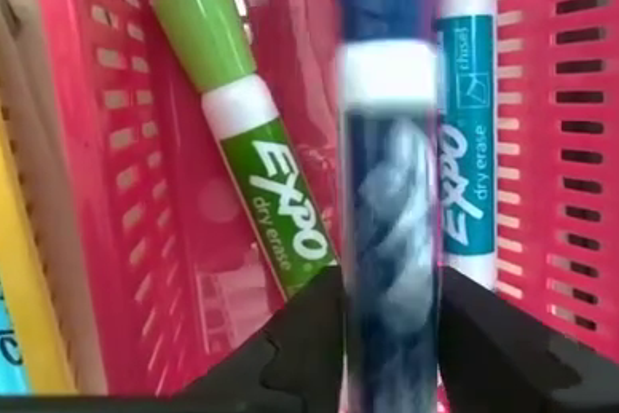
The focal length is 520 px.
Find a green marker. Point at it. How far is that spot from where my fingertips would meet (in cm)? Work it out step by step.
Where the fingertips would meet: pixel (386, 282), depth ≈ 10.9 cm
Green marker: pixel (243, 128), depth ≈ 12.1 cm
Ahead = object depth - fingertip depth = 12.1 - 10.9 = 1.2 cm
Right of the fingertips ≈ -3.2 cm
Down from the fingertips ≈ -3.4 cm
Straight-line distance = √(ahead² + right² + down²) = √(1.2² + (-3.2)² + (-3.4)²) = 4.8 cm
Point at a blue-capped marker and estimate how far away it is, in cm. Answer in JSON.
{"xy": [386, 128], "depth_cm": 7.3}
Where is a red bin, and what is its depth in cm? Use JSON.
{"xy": [608, 144], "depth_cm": 11.8}
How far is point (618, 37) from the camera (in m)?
0.11
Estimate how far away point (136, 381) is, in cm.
8.7
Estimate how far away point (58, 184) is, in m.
0.12
